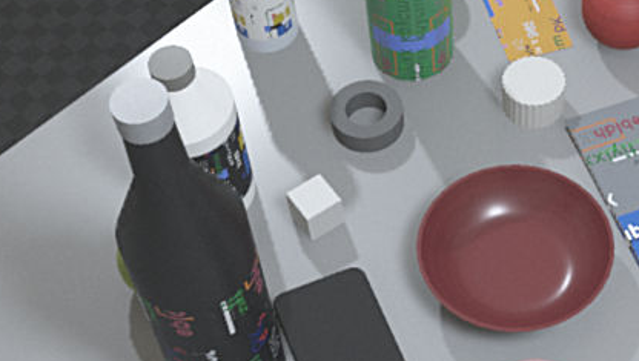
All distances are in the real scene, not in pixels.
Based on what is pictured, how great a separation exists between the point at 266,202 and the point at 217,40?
16.7cm

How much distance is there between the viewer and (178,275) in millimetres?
793

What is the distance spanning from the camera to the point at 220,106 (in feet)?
3.149

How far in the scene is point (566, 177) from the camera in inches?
39.12

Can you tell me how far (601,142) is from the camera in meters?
1.033

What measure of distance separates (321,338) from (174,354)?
127 millimetres

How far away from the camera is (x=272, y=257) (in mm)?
1018

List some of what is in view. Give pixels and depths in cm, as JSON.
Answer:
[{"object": "cap", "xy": [533, 92], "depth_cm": 104.3}, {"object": "cube", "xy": [315, 208], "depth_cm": 100.4}]

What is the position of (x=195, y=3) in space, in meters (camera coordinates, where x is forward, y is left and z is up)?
(2.037, 0.177, 0.254)

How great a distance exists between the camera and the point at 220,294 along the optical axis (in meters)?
0.818

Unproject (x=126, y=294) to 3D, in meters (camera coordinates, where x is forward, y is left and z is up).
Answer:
(1.014, 0.137, -0.081)

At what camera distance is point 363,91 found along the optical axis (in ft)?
3.522

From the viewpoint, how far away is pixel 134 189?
0.776 metres
